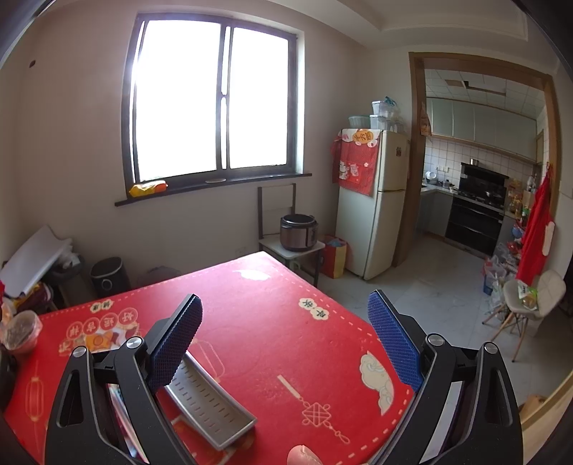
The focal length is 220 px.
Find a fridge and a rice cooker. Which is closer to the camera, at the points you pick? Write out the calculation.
Fridge: pixel (367, 220), depth ≈ 180.8 cm
Rice cooker: pixel (299, 228), depth ≈ 151.3 cm
Depths: 151.3 < 180.8
Closer: rice cooker
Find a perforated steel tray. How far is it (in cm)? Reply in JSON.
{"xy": [221, 420], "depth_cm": 30.2}
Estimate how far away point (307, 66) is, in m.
1.512
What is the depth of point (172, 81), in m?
1.090
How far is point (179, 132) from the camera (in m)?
1.283
